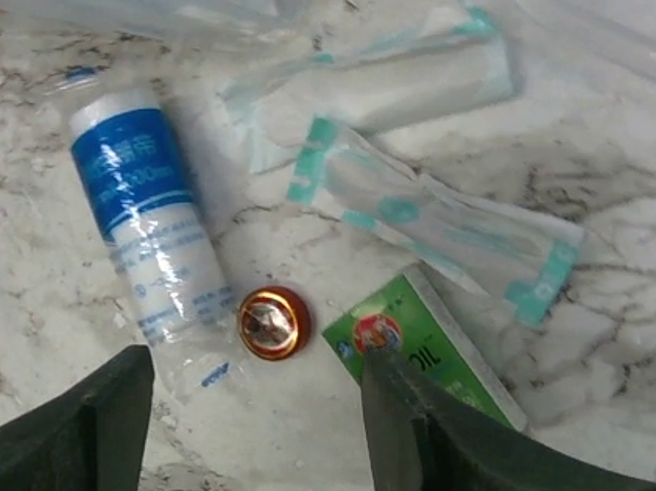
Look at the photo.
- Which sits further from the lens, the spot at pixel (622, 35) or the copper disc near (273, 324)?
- the copper disc near (273, 324)
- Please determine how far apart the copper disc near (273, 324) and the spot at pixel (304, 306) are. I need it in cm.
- about 1.2 centimetres
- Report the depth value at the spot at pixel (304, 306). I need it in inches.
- about 8.2 inches
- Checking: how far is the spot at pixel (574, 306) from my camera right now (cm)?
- about 17.8 centimetres
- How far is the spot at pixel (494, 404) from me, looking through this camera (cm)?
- about 17.2 centimetres
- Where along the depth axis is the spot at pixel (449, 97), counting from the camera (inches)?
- about 7.0 inches
